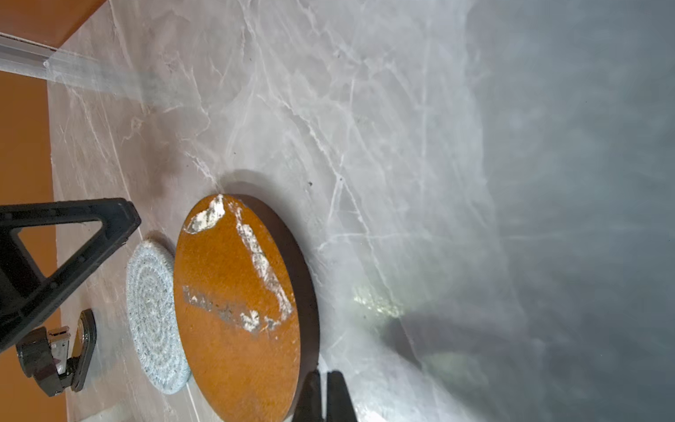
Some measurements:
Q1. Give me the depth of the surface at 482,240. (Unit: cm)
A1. About 8.4 cm

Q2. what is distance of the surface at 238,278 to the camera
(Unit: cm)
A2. About 13.6 cm

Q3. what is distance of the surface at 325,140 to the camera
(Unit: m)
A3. About 0.116 m

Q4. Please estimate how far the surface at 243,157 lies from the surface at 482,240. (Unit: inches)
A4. About 4.5 in

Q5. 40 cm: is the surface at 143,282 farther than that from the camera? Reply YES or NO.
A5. NO

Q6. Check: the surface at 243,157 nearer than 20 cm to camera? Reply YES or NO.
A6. YES

